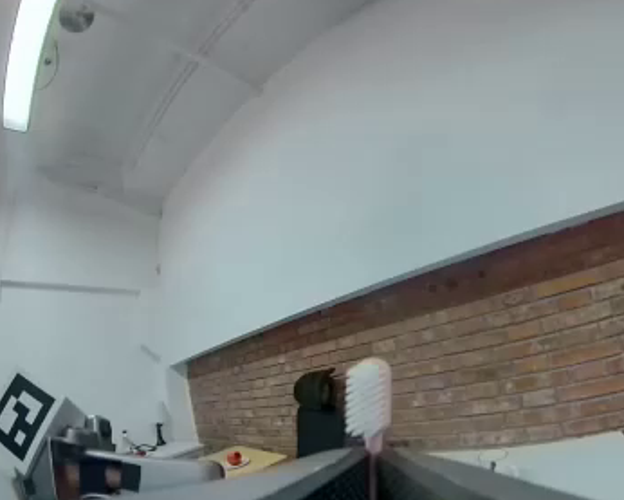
Operator: As seen in the photo, which lies farther from the camera: point (406, 92) or the toothbrush at pixel (365, 401)?
[A] point (406, 92)
[B] the toothbrush at pixel (365, 401)
Robot: A
Operator: How far off is point (271, 215) from whoever took this picture?
[A] 38.2 inches
[B] 57.2 inches
[C] 85.8 inches
Robot: B
Operator: how far away is point (495, 116) from the camera in this shot
[A] 14.9 inches
[B] 30.9 inches
Robot: B
Operator: Camera-to-point (540, 322) range?
[A] 48.6 inches
[B] 25.1 inches
Robot: B
Operator: How far away from the viewer does point (184, 444) sit?
[A] 8.0 inches
[B] 34.2 inches
[C] 70.8 inches
[D] 16.5 inches
Robot: C
